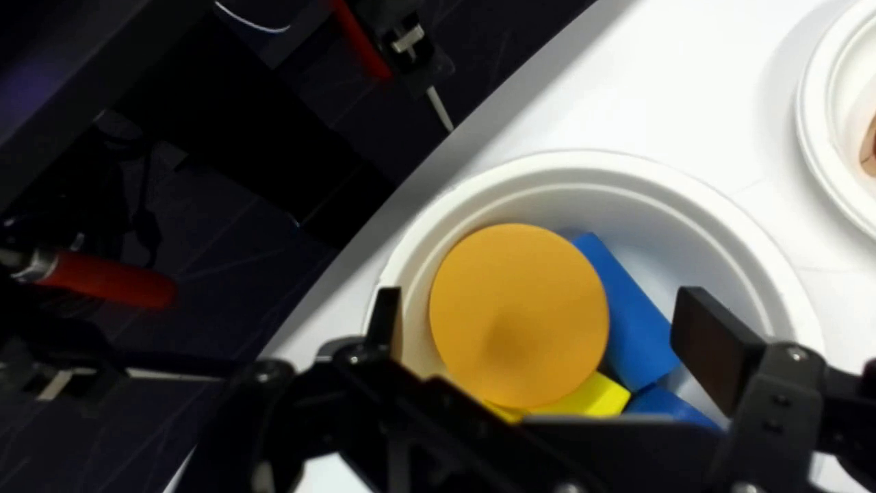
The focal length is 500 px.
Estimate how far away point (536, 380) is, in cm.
18.9
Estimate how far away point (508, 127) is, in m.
0.276
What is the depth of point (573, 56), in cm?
27.7
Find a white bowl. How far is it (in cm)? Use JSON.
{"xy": [686, 242], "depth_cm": 19.1}
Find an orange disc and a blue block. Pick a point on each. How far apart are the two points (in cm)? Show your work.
Orange disc: pixel (518, 307), depth ≈ 19.6 cm
Blue block: pixel (640, 353), depth ≈ 19.6 cm
Difference across the image ≈ 5.1 cm
Depth difference = 19.6 − 19.6 = 0.0 cm
Straight-line distance = √(difference across the image² + depth difference²) = √(5.1² + 0.0²) = 5.1 cm
